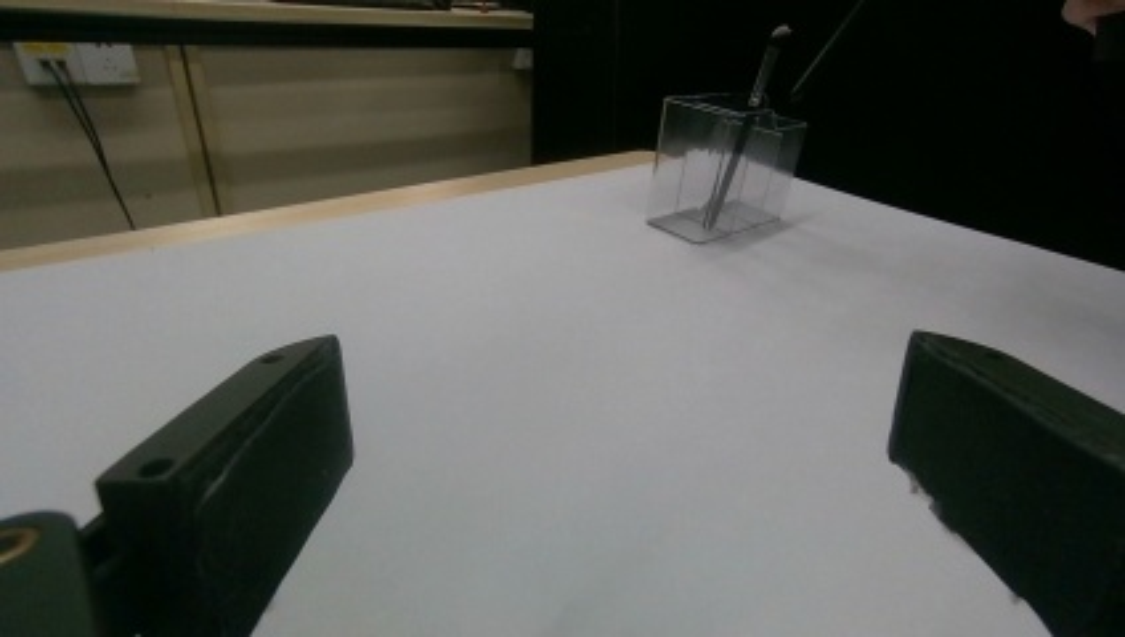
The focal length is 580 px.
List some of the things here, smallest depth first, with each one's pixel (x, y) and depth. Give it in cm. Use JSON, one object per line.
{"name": "black makeup brush", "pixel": [778, 38], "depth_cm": 39.7}
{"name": "clear plastic pen holder", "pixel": [720, 171], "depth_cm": 42.8}
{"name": "white power socket", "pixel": [83, 62], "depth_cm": 110.3}

